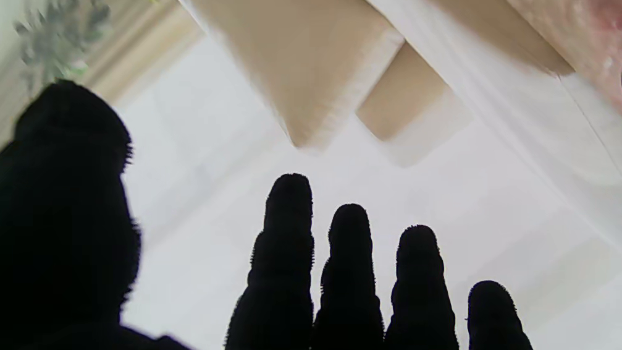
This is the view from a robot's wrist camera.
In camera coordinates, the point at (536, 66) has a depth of 411 mm.
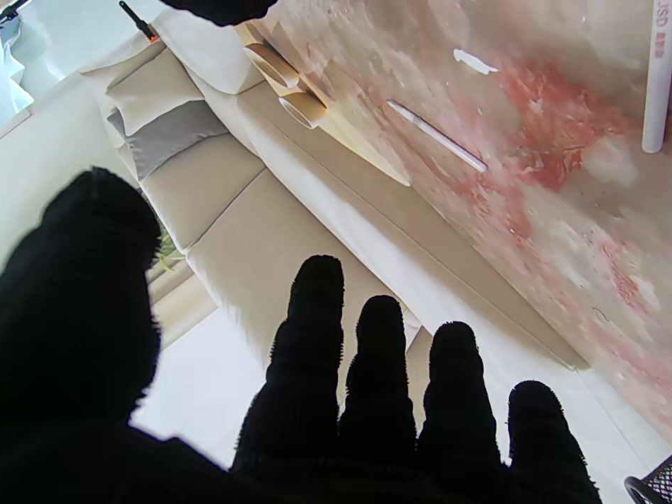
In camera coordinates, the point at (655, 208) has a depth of 197 mm.
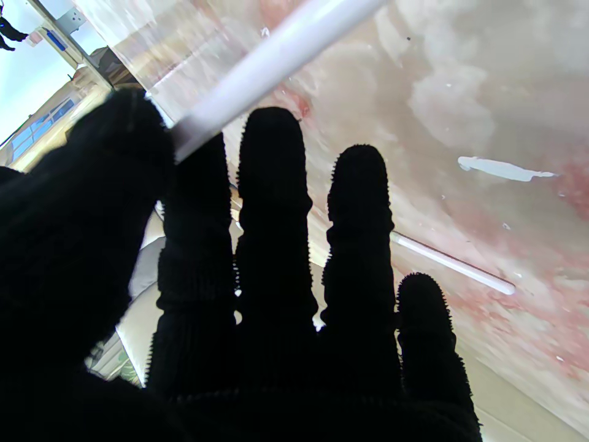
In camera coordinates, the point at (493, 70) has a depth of 134 mm.
